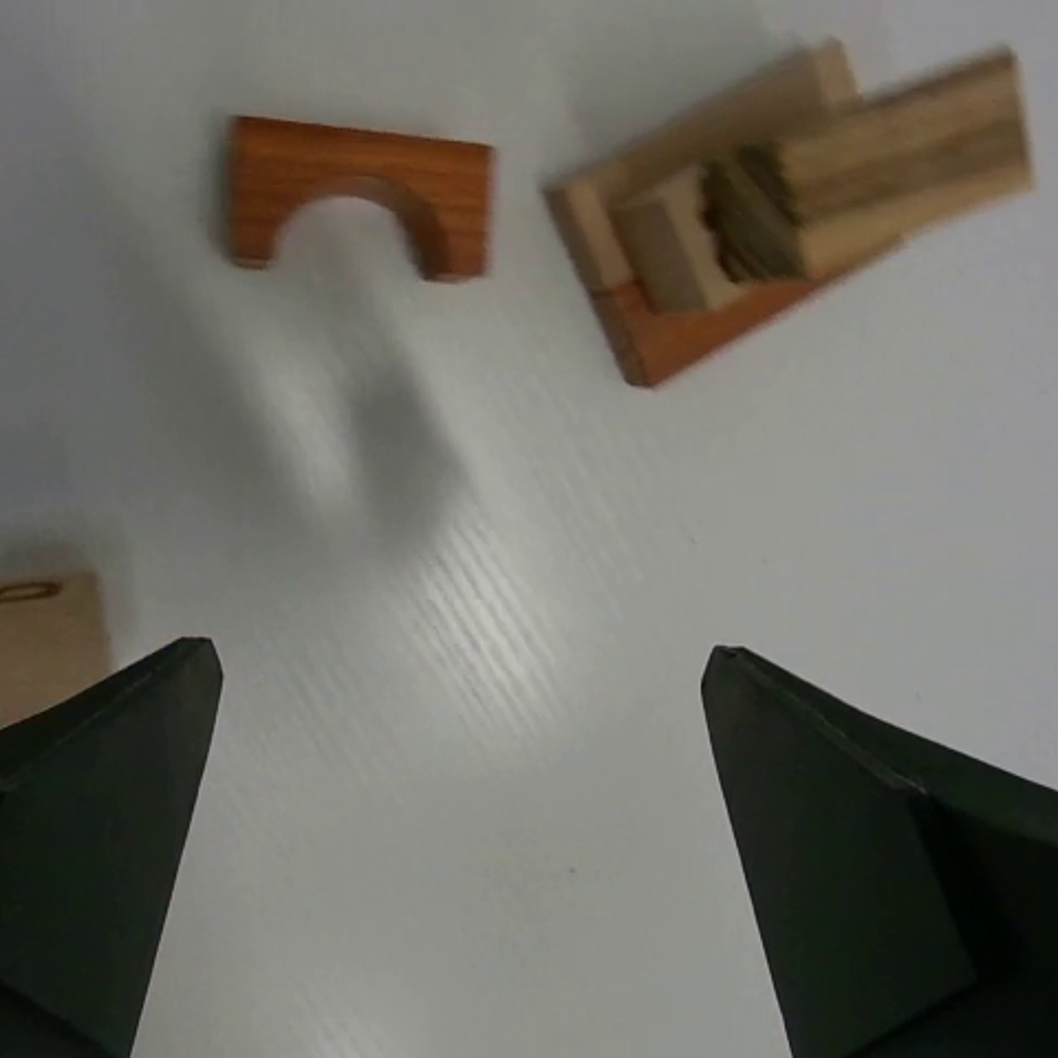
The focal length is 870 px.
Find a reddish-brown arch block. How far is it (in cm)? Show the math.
Pixel: (285, 164)
Edge pixels: (231, 191), (488, 209)
Size in the image = √((488 − 231)² + (209 − 191)²) = 258 px
Actual size ≈ 5.8 cm
Depth = focal length × actual size ÷ size in the image = 870 × 5.8 ÷ 258 = 19.6 cm
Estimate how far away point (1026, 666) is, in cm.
31.3
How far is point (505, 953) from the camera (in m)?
0.28
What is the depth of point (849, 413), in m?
0.27
